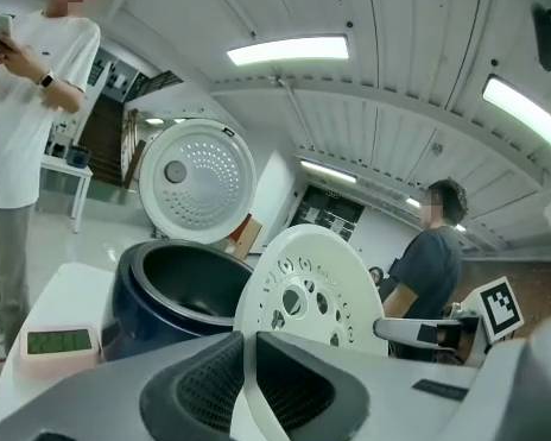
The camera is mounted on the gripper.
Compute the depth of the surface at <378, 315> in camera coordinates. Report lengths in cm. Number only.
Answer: 18.6
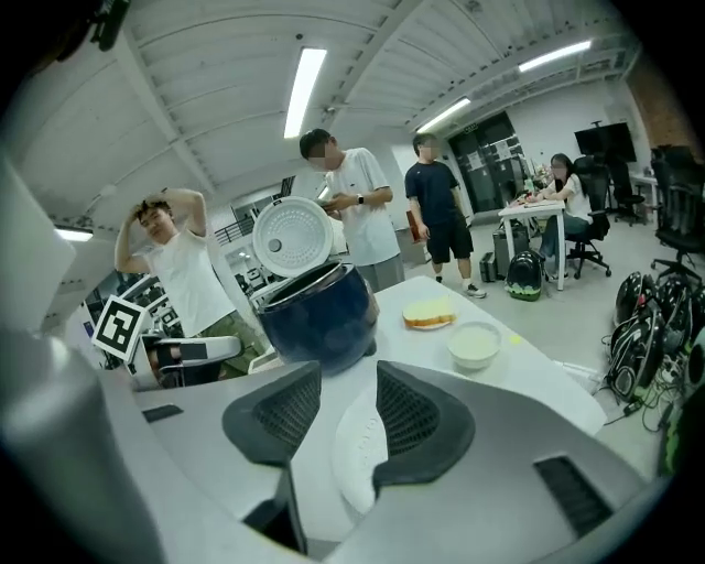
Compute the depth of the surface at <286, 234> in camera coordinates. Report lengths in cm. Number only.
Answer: 52.3
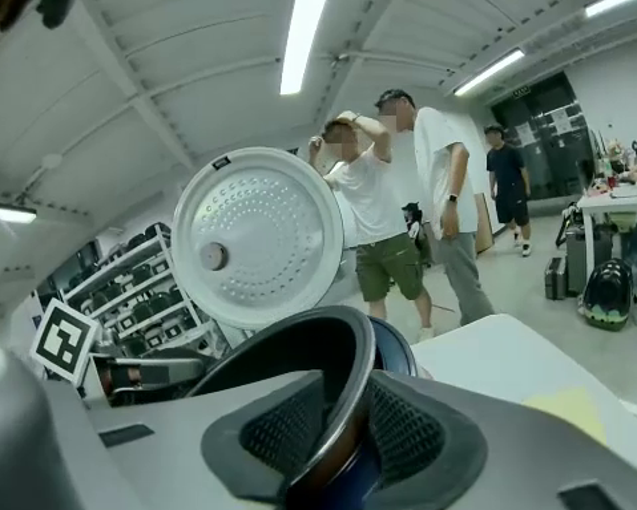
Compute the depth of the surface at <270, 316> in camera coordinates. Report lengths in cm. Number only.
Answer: 28.2
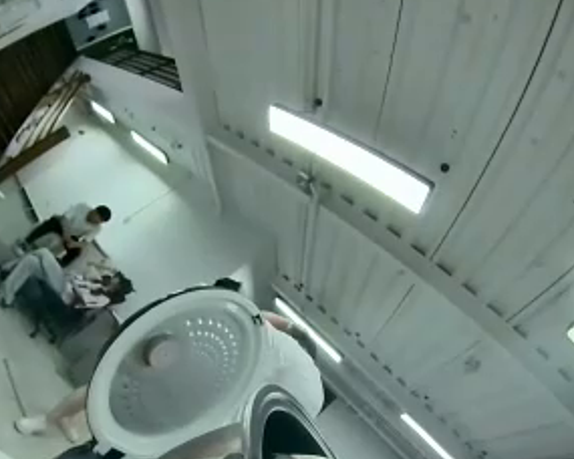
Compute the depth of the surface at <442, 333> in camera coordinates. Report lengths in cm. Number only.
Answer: 250.1
